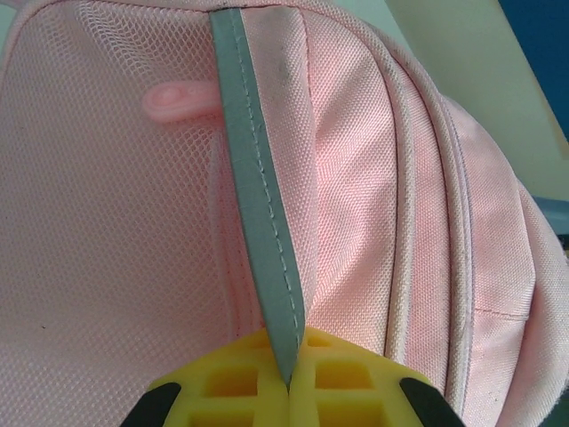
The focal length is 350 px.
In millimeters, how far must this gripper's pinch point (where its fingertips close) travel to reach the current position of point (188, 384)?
36

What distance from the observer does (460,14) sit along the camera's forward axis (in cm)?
58.1

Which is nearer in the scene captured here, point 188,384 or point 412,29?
point 188,384

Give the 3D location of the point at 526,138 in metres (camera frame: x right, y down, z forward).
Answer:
(0.421, -0.130, 0.603)

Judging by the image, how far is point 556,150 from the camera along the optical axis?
580 mm

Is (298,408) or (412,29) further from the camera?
(412,29)

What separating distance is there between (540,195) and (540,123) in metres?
0.134

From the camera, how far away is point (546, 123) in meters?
0.571

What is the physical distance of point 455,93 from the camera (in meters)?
0.650

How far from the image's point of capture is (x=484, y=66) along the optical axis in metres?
0.595

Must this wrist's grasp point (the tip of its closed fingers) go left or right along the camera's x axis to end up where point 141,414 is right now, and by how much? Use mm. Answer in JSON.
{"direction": "left", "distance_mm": 24}

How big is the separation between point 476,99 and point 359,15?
0.853 ft

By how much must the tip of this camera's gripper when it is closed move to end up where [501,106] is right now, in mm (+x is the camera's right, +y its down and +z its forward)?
(378, -221, 512)

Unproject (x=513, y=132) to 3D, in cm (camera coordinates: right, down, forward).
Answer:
(40.4, -14.3, 61.3)

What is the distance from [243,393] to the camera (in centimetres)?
6.9

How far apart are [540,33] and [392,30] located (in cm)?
22.0

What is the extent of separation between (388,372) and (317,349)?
0.016 meters

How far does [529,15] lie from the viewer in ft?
1.709

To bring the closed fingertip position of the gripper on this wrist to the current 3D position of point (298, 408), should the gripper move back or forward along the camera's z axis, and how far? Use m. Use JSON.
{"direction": "back", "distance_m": 0.037}

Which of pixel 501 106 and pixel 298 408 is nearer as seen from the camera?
pixel 298 408

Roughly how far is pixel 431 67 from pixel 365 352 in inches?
27.85

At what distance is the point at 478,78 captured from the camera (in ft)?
2.002

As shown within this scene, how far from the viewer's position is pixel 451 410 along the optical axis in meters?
0.055

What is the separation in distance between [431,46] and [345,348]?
2.307 feet

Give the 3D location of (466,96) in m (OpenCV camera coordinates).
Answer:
(0.334, -0.214, 0.638)
